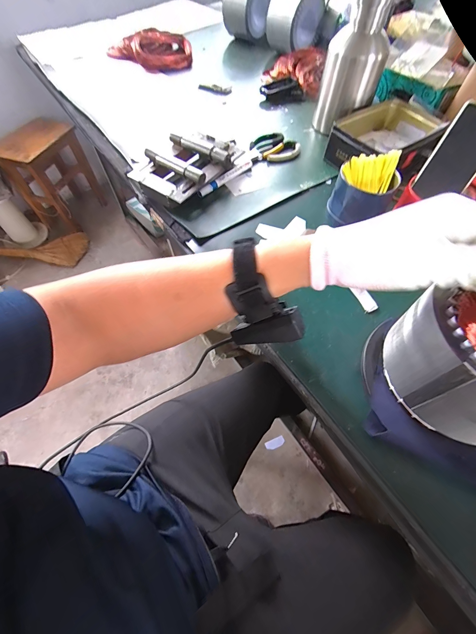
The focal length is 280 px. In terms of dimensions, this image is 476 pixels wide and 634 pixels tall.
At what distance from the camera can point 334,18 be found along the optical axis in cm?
89.8

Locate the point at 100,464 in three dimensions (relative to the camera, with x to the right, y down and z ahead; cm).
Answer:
(-19.5, 21.1, 40.0)

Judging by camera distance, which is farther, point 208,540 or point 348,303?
point 348,303

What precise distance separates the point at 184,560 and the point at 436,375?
1.096 ft

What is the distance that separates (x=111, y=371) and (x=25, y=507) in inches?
39.74

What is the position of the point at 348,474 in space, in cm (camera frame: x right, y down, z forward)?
(38.2, 54.7, 97.5)

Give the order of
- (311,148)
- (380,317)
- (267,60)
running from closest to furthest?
(380,317) → (311,148) → (267,60)

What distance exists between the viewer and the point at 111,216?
5.297 feet

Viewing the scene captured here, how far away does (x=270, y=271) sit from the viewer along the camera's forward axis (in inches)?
9.26

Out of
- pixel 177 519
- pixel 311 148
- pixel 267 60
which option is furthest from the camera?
pixel 267 60

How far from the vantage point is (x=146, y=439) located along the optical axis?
0.427m

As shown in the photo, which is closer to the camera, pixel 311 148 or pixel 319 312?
pixel 319 312

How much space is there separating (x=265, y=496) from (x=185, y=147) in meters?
1.021

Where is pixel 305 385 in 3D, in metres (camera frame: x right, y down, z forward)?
(0.087, 0.088, 0.361)

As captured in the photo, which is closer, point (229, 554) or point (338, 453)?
point (229, 554)

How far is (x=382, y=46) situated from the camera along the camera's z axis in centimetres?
57.4

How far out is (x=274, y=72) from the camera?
2.871 feet

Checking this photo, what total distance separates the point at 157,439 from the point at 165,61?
114.6 cm

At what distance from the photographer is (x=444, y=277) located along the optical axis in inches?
7.48

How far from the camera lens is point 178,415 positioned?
0.473m

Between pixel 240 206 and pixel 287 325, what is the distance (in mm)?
358

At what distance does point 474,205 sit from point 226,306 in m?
0.196

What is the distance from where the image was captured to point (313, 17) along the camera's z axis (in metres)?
0.889
